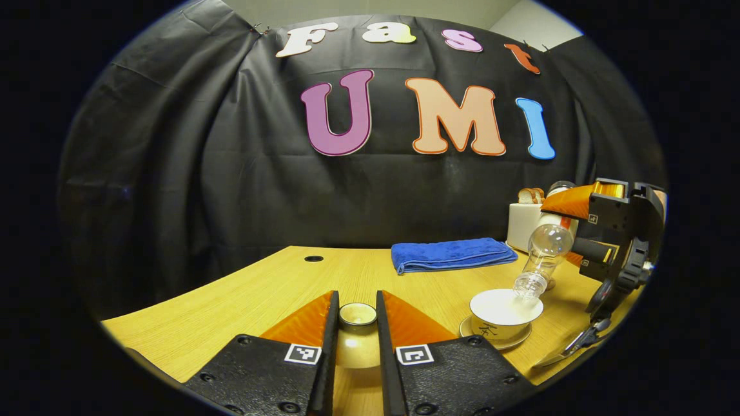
Range to the table seen at column 231, row 302?
Answer:
about 244mm
Depth difference? point column 356, row 263 vs. point column 352, row 275.
Answer:
about 101mm
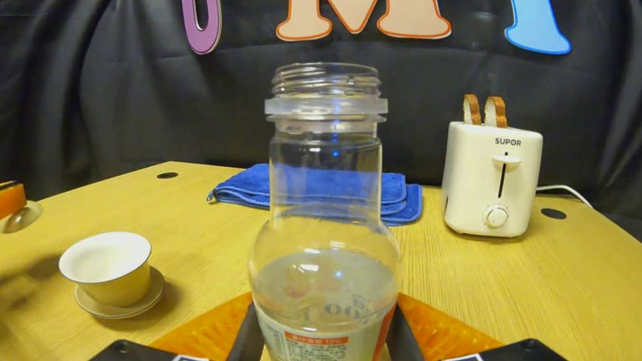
Range to point column 307, row 230?
Answer:
about 86mm
Depth difference? point column 194, row 275 vs. point column 293, row 304.
Answer:
about 175mm
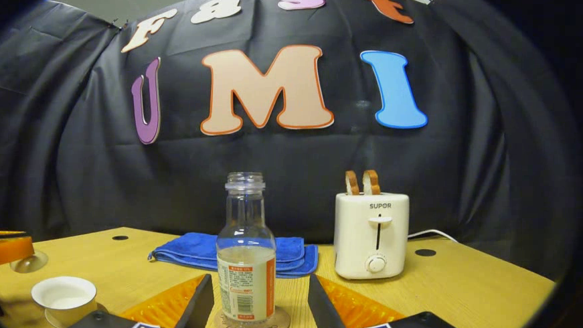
Range to point column 375, row 108?
Answer:
about 527mm
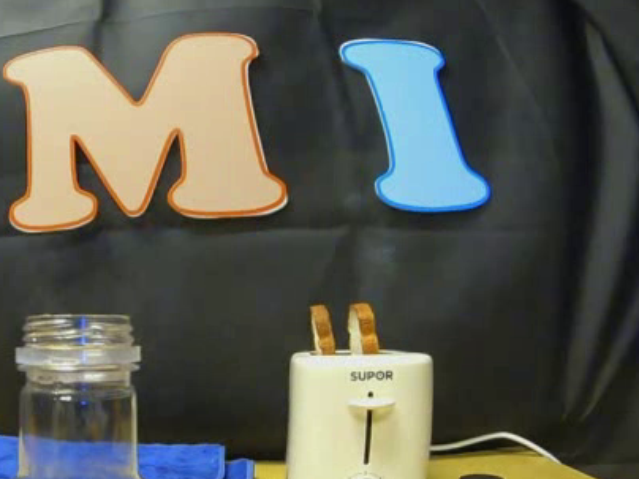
Range to point column 502, row 214?
Answer:
about 658mm
